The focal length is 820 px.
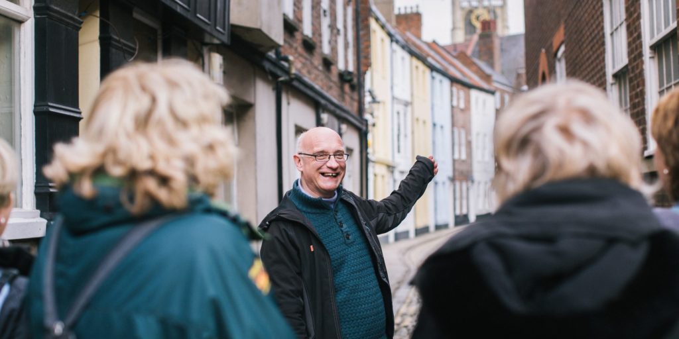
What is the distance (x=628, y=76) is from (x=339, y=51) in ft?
33.9

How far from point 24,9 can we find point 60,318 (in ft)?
14.6

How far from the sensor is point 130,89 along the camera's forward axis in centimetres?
204

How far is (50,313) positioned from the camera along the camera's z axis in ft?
6.33

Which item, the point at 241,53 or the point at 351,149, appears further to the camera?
the point at 351,149

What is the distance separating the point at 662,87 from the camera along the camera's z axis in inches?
297

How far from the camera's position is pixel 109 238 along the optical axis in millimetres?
1925

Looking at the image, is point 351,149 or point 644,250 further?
point 351,149

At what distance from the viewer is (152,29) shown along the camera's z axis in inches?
336

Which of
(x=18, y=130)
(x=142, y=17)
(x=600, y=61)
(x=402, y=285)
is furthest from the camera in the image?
(x=402, y=285)

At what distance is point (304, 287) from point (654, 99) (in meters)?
4.92

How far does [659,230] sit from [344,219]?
2713mm

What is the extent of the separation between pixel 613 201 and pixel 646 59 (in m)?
6.47

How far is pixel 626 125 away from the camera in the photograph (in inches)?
80.3

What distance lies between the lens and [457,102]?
162ft

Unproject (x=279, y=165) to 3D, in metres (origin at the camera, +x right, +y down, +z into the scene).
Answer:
(-0.98, -0.07, 13.30)

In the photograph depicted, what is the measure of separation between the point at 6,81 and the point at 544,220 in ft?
16.1

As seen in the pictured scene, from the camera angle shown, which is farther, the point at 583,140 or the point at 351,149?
the point at 351,149

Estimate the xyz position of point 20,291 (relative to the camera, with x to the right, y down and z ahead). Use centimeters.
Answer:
(-91, 35, 234)

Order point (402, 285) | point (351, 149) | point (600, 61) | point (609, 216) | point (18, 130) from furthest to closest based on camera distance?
1. point (351, 149)
2. point (402, 285)
3. point (600, 61)
4. point (18, 130)
5. point (609, 216)

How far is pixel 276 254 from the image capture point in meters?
4.16

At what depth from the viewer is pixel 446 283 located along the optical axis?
6.53 ft

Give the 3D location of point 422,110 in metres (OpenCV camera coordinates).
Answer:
(4.17, -2.97, 40.91)
